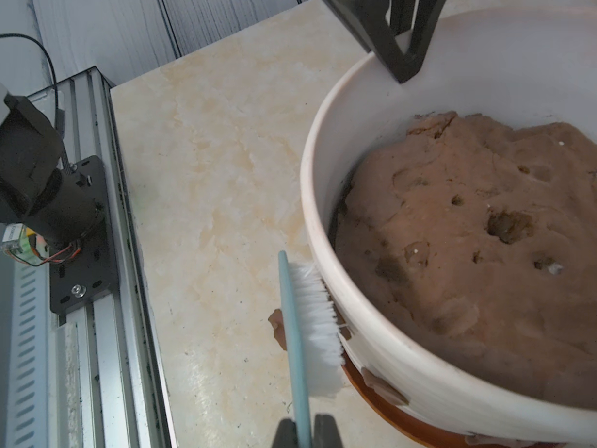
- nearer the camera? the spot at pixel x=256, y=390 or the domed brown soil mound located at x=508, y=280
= domed brown soil mound located at x=508, y=280
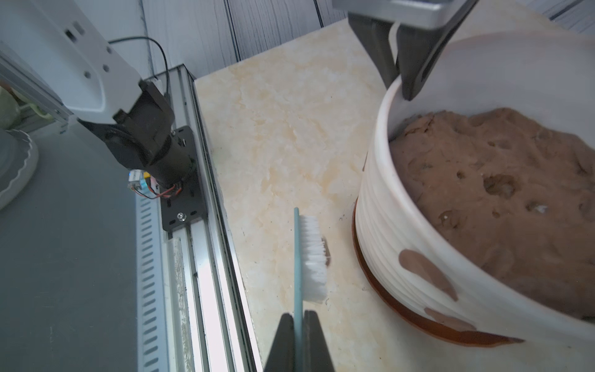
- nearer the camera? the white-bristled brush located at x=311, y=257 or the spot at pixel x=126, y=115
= white-bristled brush located at x=311, y=257
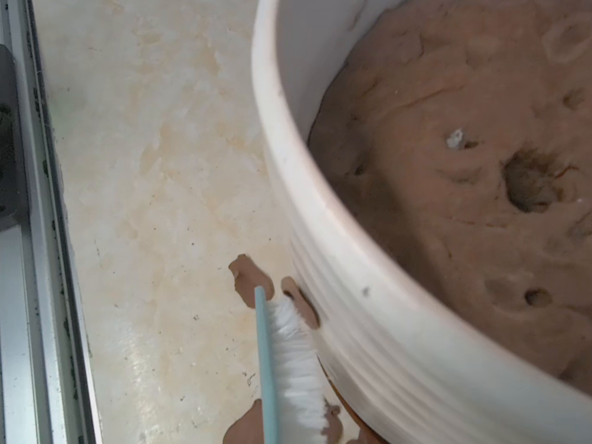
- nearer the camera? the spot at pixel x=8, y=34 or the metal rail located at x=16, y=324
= metal rail located at x=16, y=324
